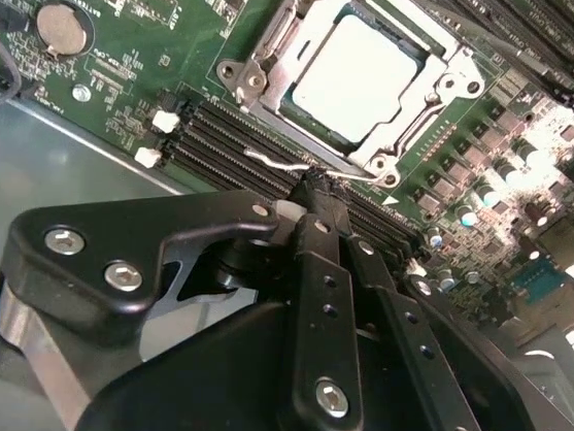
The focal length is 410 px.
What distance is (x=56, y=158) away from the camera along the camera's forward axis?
17.9 cm

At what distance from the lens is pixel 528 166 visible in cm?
19.6

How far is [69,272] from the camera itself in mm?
65

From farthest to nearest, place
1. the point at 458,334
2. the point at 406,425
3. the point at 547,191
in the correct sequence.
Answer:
the point at 547,191 > the point at 458,334 > the point at 406,425

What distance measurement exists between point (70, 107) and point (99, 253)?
0.496ft

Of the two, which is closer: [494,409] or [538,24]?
[494,409]

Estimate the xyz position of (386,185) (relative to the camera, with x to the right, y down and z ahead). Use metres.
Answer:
(0.050, -0.015, 0.206)

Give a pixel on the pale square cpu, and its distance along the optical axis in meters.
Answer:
(360,67), 0.170 meters

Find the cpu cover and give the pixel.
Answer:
(438, 86)

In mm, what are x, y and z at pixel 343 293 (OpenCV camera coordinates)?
(13, 17, 90)

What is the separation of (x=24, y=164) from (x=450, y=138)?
188mm

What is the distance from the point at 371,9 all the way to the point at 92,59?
122 millimetres

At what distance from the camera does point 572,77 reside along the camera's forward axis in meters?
0.17

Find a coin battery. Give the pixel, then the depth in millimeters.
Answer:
[63,28], 169 millimeters

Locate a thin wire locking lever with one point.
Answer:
[272,165]

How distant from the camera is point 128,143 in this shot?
202mm

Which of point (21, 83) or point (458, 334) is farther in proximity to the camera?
point (21, 83)

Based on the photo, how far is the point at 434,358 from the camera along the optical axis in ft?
0.27

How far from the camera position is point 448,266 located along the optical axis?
0.23 m

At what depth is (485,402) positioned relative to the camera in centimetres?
9.1

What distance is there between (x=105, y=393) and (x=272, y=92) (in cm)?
14.7
